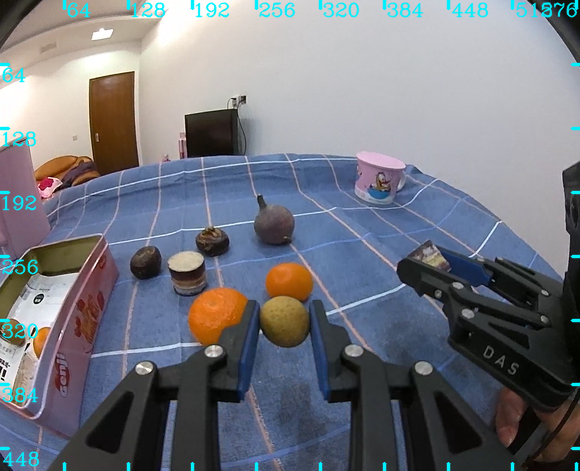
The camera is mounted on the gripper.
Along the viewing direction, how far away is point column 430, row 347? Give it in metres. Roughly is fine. 0.15 m
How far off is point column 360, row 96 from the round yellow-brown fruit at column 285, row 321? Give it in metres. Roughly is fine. 1.21 m
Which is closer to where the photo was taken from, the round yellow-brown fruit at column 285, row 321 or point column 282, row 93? the round yellow-brown fruit at column 285, row 321
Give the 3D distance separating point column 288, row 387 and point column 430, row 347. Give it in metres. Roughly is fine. 0.12 m
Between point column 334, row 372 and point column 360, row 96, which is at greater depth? point column 360, row 96
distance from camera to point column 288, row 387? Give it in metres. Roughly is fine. 0.12 m
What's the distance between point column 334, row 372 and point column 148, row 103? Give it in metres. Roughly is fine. 4.13 m
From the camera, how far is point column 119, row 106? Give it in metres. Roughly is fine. 2.80 m
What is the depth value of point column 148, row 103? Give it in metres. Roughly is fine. 2.75 m
